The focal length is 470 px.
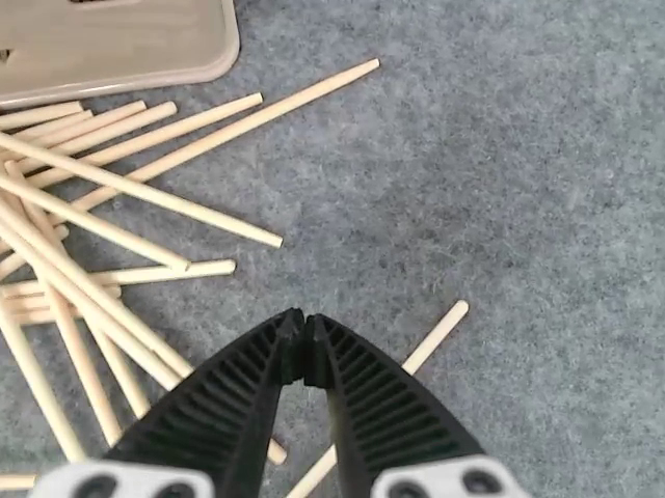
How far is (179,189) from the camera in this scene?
0.671ft

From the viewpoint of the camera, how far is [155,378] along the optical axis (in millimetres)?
184

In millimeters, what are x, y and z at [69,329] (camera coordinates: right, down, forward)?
(-109, 32, 187)

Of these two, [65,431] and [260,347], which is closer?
[260,347]

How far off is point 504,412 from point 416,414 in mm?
129

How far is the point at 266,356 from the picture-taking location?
0.114 metres

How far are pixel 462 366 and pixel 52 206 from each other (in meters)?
0.182

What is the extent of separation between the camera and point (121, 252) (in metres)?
0.199

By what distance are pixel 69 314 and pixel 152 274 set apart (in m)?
0.035

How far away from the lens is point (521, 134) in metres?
0.220

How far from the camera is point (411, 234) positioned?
0.690 ft

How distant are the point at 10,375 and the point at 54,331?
24mm

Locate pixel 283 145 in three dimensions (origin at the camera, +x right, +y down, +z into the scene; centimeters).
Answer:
(-2.7, -4.7, 21.1)

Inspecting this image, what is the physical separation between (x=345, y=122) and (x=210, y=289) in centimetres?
9.6

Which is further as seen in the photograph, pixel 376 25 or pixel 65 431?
pixel 376 25

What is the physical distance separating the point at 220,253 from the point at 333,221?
51mm

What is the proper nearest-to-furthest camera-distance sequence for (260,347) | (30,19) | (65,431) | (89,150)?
(260,347) → (30,19) → (65,431) → (89,150)

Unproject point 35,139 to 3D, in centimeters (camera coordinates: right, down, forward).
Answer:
(-12.9, -4.6, 19.7)

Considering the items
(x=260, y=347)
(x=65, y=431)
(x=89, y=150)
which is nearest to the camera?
(x=260, y=347)

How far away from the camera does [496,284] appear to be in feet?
0.691

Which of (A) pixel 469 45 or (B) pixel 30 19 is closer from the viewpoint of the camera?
(B) pixel 30 19

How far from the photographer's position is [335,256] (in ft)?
0.677

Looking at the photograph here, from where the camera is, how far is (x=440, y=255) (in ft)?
0.690
